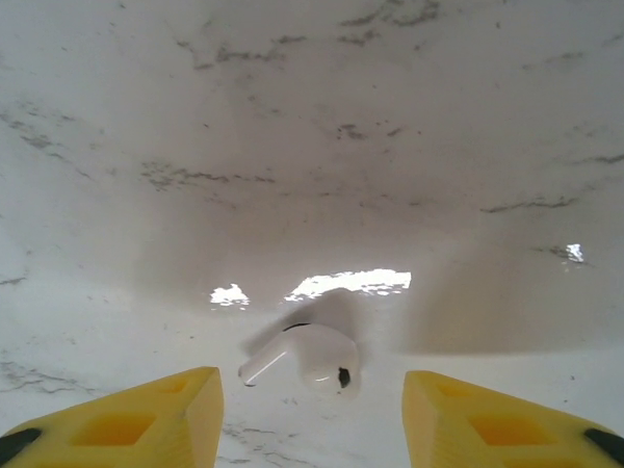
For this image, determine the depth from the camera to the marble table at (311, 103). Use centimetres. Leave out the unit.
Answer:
7.9
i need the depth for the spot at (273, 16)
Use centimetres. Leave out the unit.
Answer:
7.3
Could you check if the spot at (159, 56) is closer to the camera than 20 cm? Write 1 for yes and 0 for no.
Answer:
1
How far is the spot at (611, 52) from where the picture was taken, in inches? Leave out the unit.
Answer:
2.6
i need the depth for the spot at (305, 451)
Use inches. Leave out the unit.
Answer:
5.0
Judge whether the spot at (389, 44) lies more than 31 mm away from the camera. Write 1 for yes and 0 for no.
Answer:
1
